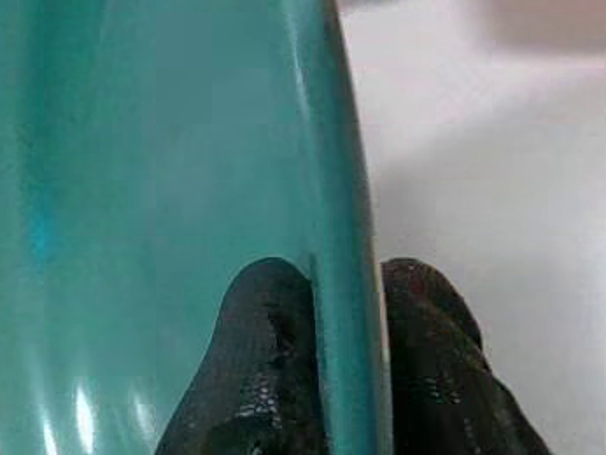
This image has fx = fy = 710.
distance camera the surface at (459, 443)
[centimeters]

6.4 centimeters

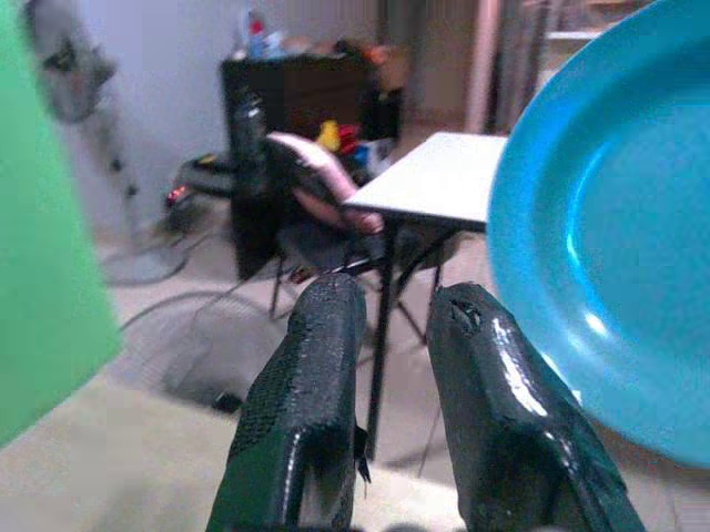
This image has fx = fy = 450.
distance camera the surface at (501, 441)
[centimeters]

6.2 centimeters

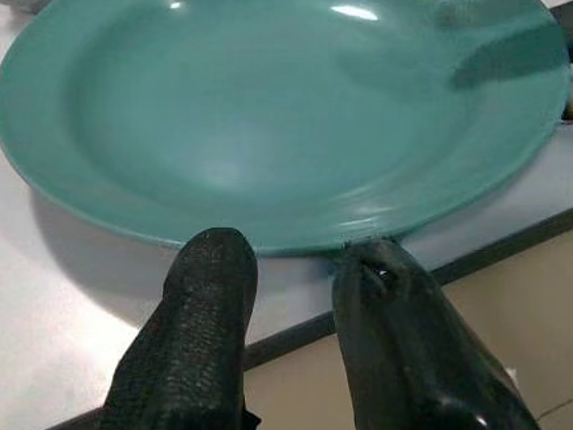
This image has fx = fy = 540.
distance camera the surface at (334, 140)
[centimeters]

21.2 centimeters

